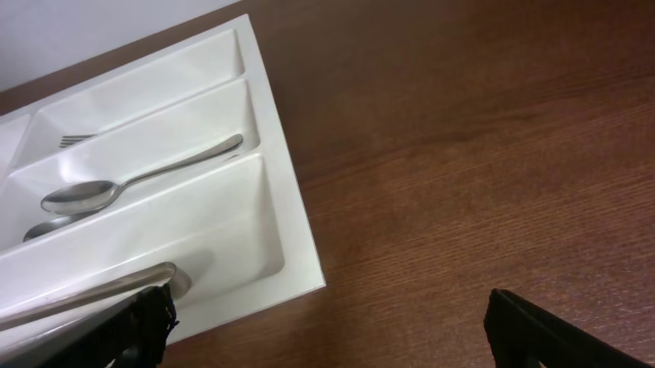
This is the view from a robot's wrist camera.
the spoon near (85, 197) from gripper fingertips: 30.9 cm
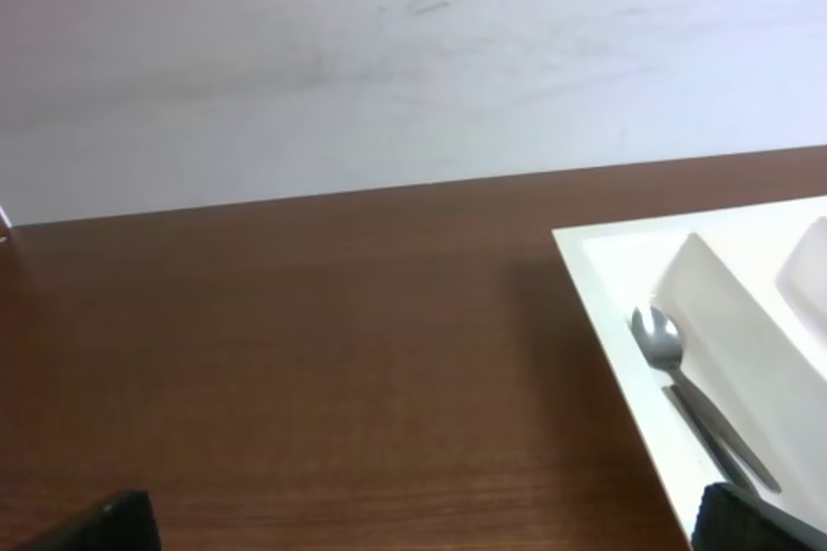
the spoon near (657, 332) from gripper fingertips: 28.7 cm
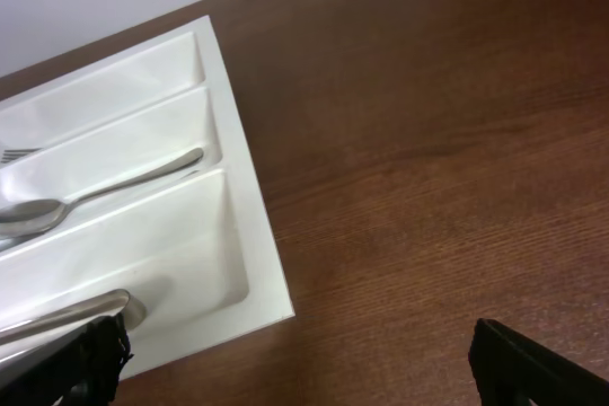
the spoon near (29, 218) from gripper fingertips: 30.9 cm
